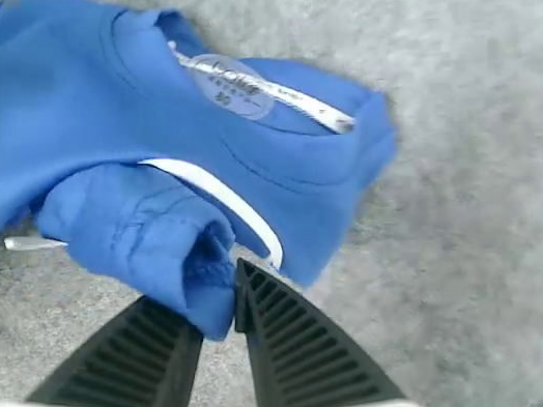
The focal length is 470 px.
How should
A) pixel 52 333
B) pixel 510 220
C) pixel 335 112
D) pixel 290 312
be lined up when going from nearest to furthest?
1. pixel 290 312
2. pixel 335 112
3. pixel 52 333
4. pixel 510 220

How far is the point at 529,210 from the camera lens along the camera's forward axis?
10.69 inches

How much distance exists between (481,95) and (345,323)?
14.5 centimetres

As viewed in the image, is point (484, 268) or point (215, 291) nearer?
point (215, 291)

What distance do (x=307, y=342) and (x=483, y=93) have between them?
8.12 inches

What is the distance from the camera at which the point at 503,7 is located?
24.5 cm

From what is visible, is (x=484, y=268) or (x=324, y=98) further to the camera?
(x=484, y=268)

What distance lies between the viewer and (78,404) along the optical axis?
79 millimetres

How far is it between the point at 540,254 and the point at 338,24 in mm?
178

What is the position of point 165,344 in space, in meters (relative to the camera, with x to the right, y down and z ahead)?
(-0.023, 0.030, 0.100)

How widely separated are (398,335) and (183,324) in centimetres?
19.7

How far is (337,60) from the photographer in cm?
23.7

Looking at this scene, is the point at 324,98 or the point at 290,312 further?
the point at 324,98

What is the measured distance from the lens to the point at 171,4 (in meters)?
0.22

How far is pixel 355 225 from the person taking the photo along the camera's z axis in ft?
0.84

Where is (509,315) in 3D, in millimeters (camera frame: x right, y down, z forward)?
(141, 66, 283)

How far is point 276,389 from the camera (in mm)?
89

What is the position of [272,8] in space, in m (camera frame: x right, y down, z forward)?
(0.000, -0.095, 0.227)

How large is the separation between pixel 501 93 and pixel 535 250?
0.309 ft

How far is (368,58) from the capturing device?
0.785ft

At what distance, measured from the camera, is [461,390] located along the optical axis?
288mm

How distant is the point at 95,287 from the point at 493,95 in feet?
0.77

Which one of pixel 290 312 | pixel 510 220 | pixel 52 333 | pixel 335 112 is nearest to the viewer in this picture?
pixel 290 312
